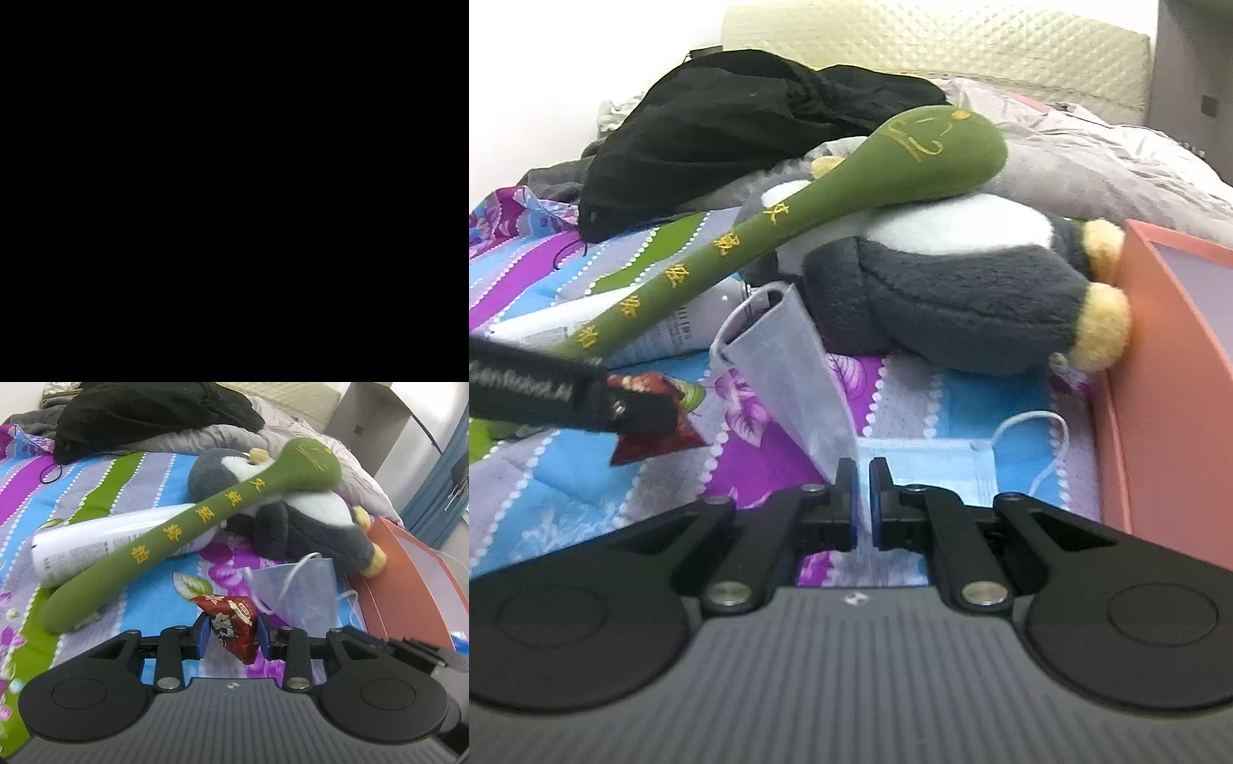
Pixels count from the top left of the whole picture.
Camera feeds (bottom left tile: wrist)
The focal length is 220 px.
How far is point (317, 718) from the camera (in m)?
0.044
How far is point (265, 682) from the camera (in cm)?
6.1
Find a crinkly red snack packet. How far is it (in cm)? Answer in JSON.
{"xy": [234, 626], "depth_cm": 14.3}
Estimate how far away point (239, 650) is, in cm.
14.3
